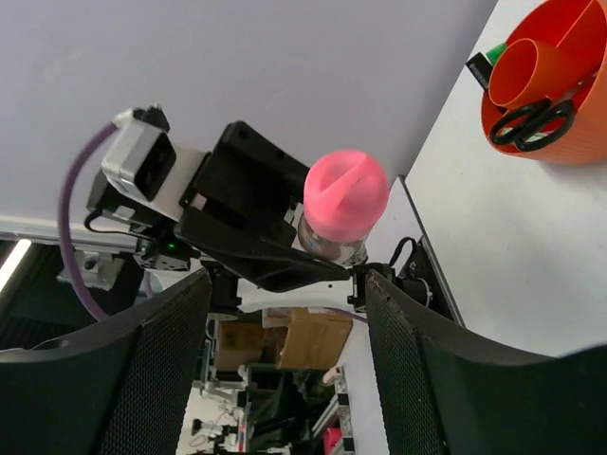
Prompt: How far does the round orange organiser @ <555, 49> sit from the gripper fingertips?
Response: roughly 34.5 cm

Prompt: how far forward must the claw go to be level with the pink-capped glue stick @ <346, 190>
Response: roughly 4.2 cm

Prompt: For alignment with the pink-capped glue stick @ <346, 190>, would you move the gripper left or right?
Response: right

